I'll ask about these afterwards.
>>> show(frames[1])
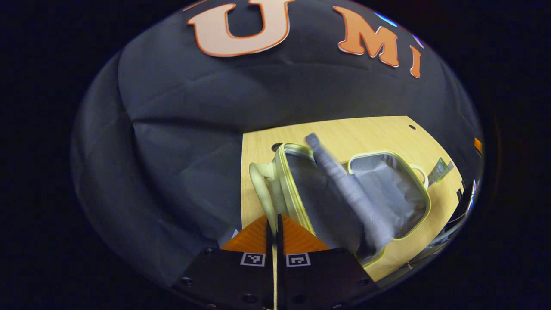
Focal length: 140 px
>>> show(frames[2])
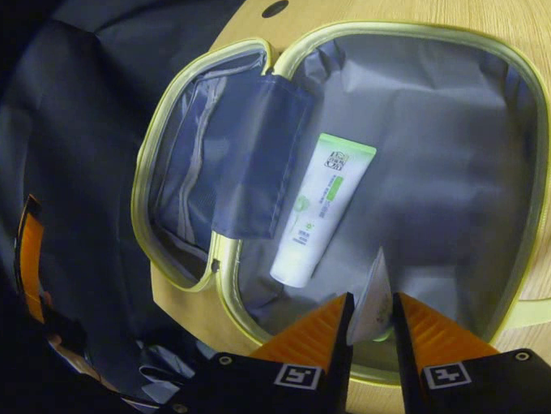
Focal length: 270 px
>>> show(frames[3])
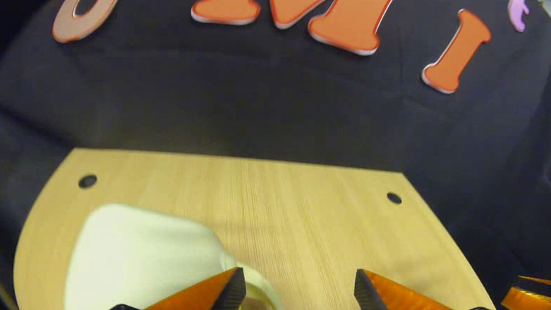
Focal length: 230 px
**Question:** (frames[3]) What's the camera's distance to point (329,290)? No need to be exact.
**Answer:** Point (329,290) sits 263 mm from the camera.

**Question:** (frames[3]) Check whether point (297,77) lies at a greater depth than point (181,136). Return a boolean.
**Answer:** False

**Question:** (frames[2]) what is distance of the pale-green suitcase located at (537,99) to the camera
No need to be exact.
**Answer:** In camera coordinates, the pale-green suitcase located at (537,99) has a depth of 84 mm.

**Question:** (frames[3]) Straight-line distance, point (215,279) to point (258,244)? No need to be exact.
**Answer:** Going straight from point (215,279) to point (258,244) covers 261 mm.

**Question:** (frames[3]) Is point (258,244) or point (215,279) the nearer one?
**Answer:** The nearer to the camera, of point (258,244) and point (215,279), is point (215,279).

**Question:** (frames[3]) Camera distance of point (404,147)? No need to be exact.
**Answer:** From the lens, point (404,147) is about 568 mm away.

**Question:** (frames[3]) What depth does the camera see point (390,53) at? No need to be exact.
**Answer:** Point (390,53) has a depth from the camera of 389 mm.

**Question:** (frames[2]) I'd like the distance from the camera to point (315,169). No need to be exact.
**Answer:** Point (315,169) sits 224 mm from the camera.

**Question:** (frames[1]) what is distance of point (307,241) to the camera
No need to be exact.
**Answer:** The scene depth at point (307,241) is 79 mm.

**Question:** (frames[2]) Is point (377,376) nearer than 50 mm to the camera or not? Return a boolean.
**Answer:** False

